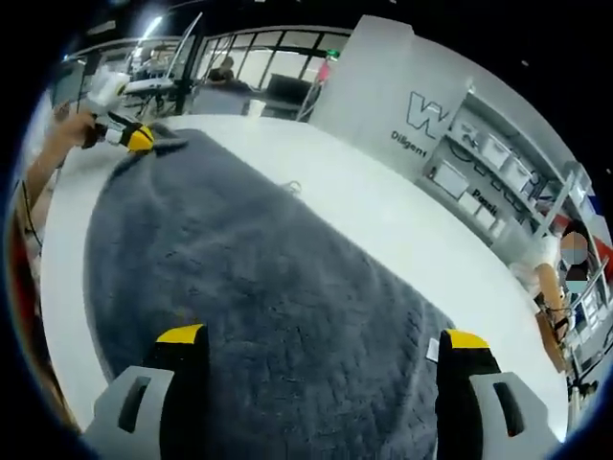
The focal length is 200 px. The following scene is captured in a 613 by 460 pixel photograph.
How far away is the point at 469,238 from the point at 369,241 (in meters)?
0.673

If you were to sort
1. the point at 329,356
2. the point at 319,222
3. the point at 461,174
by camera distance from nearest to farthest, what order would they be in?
1. the point at 329,356
2. the point at 319,222
3. the point at 461,174

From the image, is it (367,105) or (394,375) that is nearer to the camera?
(394,375)

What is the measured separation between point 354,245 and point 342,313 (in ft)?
0.393

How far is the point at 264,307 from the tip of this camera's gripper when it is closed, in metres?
0.065

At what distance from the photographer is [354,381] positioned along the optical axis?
0.442 feet

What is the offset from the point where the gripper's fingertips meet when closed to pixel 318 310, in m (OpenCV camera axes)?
(-0.010, 0.011, 0.052)

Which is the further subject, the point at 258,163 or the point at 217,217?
the point at 258,163

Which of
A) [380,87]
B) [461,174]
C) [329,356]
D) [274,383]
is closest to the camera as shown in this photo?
[274,383]

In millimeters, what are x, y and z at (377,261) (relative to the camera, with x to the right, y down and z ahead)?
(85, 31, 277)

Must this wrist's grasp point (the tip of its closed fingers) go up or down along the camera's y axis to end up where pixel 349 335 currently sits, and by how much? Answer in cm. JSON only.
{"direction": "down", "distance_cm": 3.3}

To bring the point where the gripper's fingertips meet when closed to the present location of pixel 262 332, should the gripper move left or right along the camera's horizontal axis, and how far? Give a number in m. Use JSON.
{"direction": "left", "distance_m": 0.054}

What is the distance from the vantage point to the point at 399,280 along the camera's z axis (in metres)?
0.263

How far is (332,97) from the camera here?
89.61 inches

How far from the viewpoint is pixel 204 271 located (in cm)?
16.0

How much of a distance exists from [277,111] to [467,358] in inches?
113.30

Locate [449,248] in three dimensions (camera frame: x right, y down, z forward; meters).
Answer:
(0.353, 0.026, 0.460)

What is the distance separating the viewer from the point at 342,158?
2.174 ft

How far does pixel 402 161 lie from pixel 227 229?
2622mm

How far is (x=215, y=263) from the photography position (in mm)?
172

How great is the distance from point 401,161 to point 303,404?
2.723m

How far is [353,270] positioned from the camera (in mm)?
241

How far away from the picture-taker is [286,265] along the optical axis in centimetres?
20.6

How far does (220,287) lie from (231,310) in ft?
0.078

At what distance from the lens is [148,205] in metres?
0.181

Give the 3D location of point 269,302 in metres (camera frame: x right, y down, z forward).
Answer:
(-0.041, 0.055, 0.166)

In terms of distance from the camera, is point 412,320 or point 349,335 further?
point 412,320
